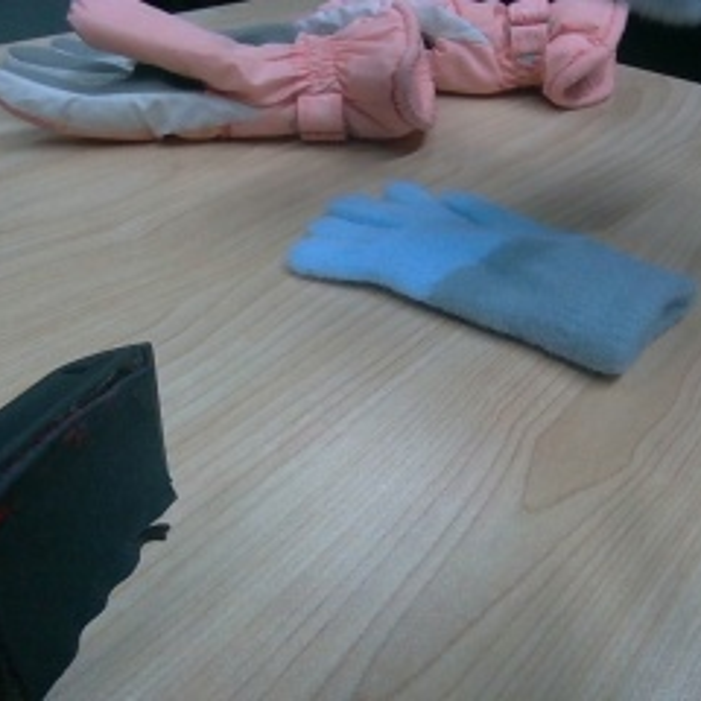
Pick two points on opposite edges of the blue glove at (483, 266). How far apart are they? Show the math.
Physical size ≈ 13.3 cm
Edges: (324, 214), (668, 327)
Size in the image = √((668 − 324)² + (327 − 214)²) = 362 px
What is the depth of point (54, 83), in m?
0.288
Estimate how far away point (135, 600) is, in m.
0.131
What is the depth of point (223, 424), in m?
0.170
